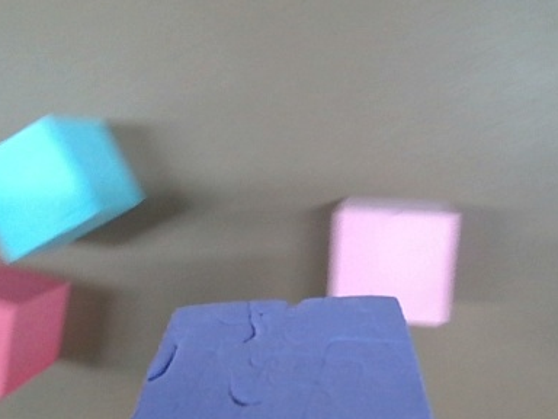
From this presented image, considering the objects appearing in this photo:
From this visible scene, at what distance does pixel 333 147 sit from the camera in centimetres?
35.2

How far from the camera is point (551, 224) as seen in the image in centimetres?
33.2

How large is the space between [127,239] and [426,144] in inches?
8.04

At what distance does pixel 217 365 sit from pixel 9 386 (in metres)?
0.28

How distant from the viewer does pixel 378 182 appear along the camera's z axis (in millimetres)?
350

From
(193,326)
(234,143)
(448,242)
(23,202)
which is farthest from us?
(234,143)

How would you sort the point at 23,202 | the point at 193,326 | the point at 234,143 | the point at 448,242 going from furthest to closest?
the point at 234,143 > the point at 23,202 > the point at 448,242 > the point at 193,326

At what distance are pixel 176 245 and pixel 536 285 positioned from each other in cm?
23.4

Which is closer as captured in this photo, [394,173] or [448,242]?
[448,242]

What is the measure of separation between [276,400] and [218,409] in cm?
1.2

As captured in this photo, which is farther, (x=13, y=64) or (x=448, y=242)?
(x=13, y=64)

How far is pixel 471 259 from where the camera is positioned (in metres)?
0.34

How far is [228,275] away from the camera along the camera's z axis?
0.37 meters

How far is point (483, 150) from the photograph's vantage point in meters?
0.34

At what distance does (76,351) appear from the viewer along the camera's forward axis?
401mm

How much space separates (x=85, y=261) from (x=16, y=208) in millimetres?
74

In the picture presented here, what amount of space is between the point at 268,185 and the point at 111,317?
5.64 inches

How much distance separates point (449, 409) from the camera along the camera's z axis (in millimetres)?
357

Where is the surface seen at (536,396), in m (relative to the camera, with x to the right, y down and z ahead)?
(0.168, 0.122, 0.345)

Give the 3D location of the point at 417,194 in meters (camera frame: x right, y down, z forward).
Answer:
(0.087, -0.009, 0.346)

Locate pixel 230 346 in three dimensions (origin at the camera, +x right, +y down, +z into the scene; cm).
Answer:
(-1.2, 3.3, 13.6)

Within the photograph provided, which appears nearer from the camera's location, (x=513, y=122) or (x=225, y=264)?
(x=513, y=122)

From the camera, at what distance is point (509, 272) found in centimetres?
34.0
